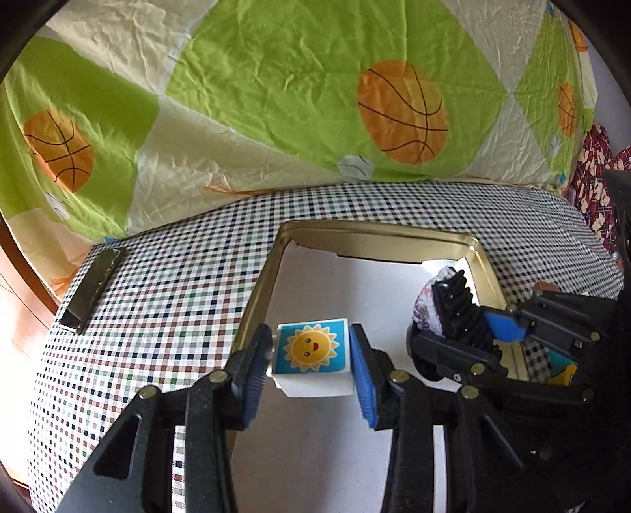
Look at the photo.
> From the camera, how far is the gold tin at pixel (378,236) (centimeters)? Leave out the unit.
22
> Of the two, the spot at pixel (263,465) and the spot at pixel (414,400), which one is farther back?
spot at pixel (263,465)
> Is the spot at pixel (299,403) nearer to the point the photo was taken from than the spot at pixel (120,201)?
yep
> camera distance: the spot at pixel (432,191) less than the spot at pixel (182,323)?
nope
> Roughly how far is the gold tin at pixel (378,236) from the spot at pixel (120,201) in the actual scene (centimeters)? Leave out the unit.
36
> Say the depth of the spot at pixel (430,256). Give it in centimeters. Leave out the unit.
23
